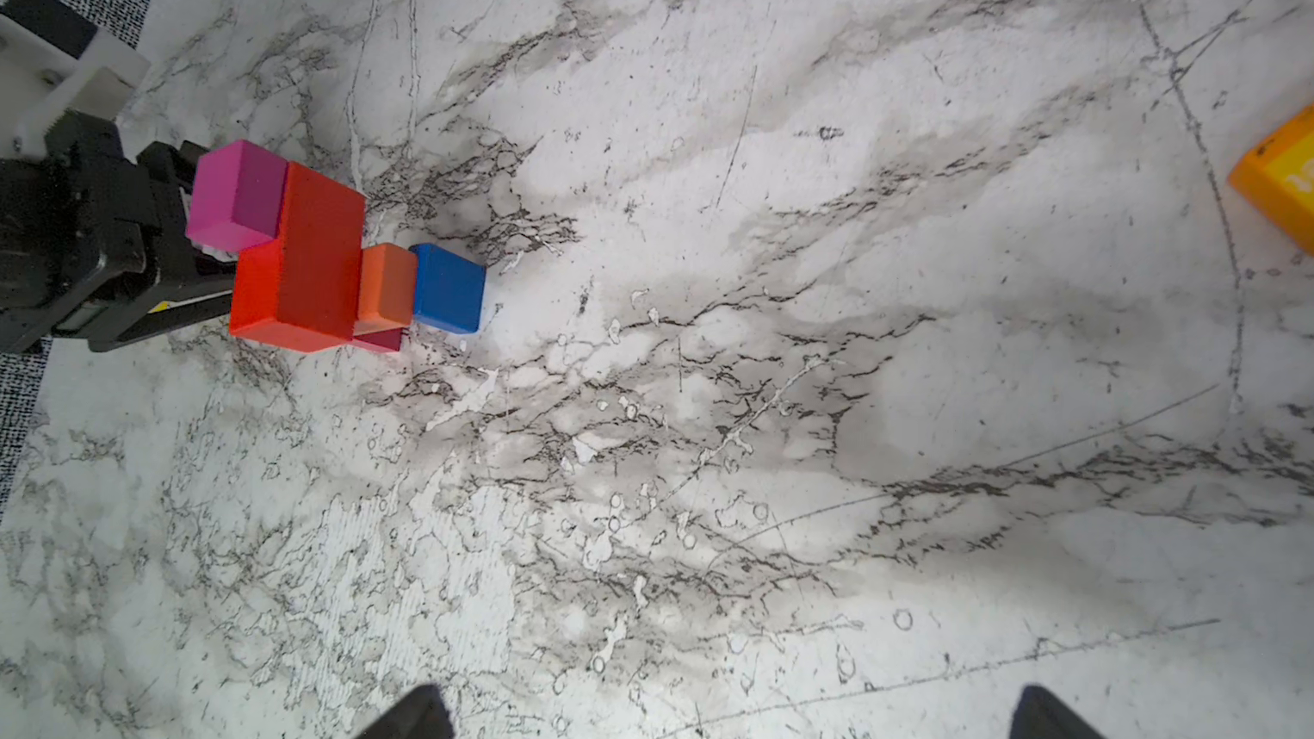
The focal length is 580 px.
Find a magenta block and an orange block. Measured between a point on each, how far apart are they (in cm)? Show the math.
Magenta block: at (232, 195), depth ~ 20.0 cm
Orange block: at (386, 284), depth ~ 23.2 cm
Offset in the image plane ~ 4.1 cm
Depth offset = 23.2 - 20.0 = 3.2 cm
Straight-line distance = sqrt(offset in the image plane**2 + depth offset**2) = sqrt(4.1**2 + 3.2**2) = 5.2 cm
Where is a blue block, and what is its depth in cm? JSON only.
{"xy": [448, 290], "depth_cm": 25.3}
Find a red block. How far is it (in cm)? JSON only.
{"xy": [314, 254], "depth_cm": 22.0}
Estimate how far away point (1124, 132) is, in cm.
16.6
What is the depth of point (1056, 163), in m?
0.17
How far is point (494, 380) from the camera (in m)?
0.26
